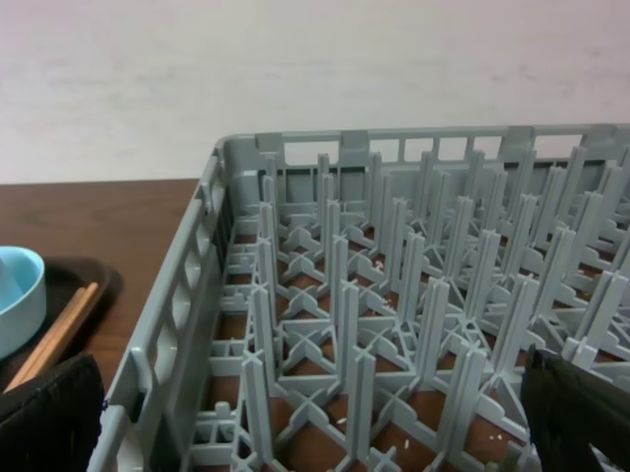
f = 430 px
In three-dimensional space, how far apart are the spot at pixel column 327, row 298 and the spot at pixel column 473, row 102?
358 mm

If I drew a straight line from the spot at pixel column 139, row 121 to the spot at pixel column 113, row 244, how long would it be?
192 mm

How far is the spot at pixel column 502, row 75 from the spot at pixel column 343, row 192?
265 mm

Determine whether the spot at pixel column 502, row 75 or the spot at pixel column 327, row 298 is closer to the camera.
The spot at pixel column 327, row 298

Camera distance of the spot at pixel column 139, row 121?
561 mm

